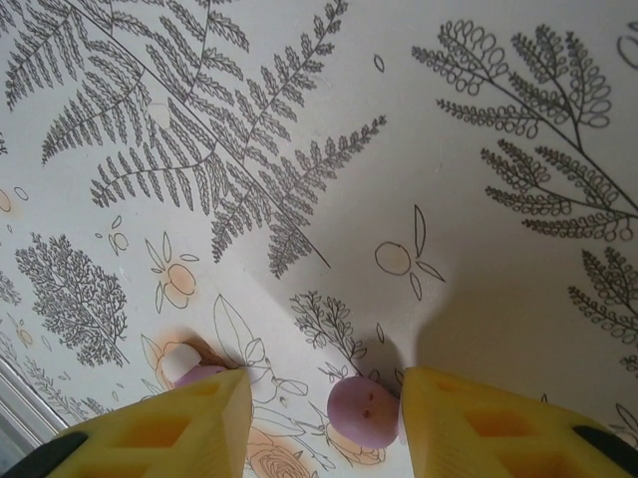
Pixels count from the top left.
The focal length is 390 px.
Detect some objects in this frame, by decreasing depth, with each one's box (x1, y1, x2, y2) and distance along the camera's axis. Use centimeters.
white and purple object: [162, 344, 226, 387]; 12.3 cm
purple round object: [327, 376, 399, 449]; 9.6 cm

